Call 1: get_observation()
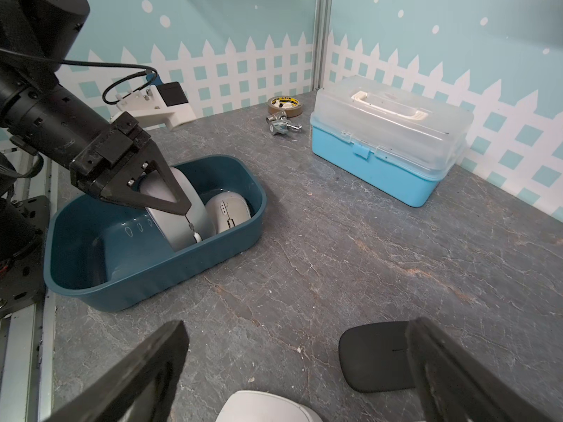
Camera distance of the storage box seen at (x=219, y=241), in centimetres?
28.7 cm.
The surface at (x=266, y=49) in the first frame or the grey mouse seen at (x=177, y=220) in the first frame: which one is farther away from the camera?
The surface at (x=266, y=49) in the first frame.
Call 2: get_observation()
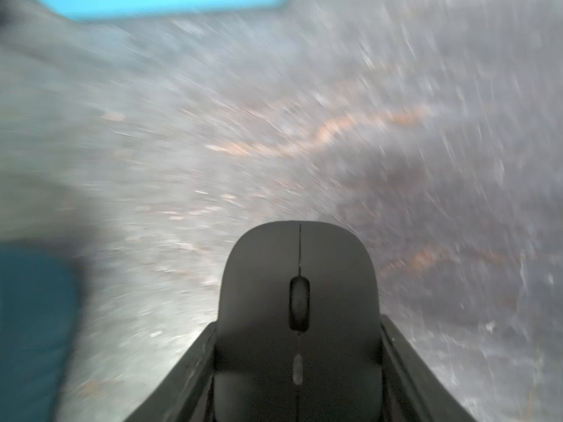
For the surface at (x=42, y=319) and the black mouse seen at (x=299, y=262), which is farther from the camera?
The surface at (x=42, y=319).
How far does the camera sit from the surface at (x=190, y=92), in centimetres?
21.8 cm.
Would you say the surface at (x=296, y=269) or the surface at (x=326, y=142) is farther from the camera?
The surface at (x=326, y=142).
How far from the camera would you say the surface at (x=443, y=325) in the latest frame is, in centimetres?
15.1 cm.
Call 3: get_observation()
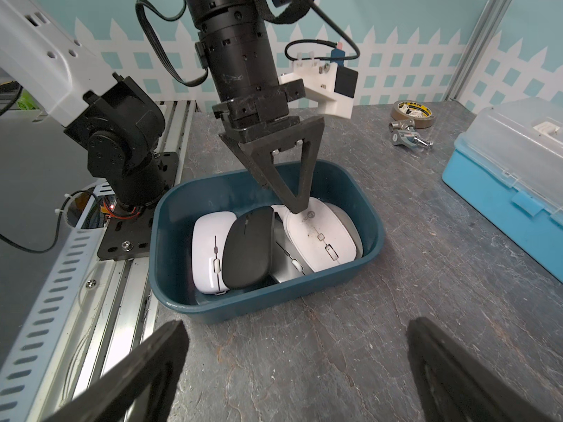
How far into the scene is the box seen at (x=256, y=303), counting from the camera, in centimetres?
23.1 cm.
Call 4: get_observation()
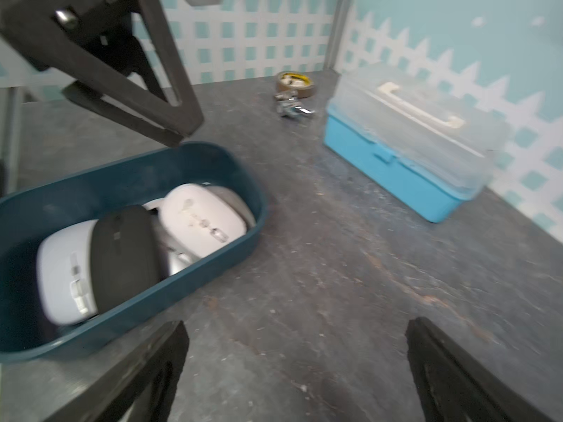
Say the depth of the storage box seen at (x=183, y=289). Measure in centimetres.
24.2 cm.
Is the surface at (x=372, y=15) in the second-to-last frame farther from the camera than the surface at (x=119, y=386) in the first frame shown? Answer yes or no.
Yes.
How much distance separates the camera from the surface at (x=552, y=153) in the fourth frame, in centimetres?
38.1 cm.
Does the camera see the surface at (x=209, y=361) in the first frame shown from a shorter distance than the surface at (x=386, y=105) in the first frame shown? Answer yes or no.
Yes.
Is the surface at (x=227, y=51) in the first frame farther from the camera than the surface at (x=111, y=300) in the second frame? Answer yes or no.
Yes.
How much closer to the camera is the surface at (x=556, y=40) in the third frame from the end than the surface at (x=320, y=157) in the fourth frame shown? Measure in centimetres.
27.7 cm.
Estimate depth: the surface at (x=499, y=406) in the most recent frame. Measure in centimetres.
5.5 cm.
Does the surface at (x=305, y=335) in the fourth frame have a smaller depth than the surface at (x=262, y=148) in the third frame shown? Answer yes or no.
No.
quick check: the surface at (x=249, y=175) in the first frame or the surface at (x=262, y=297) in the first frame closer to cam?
The surface at (x=262, y=297) in the first frame.
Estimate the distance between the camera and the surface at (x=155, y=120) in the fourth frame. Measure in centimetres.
13.5 cm.
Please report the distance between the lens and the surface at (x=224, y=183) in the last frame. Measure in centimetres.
34.7 cm.
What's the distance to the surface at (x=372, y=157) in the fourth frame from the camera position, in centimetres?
38.8 cm.
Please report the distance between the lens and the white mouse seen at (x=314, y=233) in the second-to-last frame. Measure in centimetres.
26.0 cm.
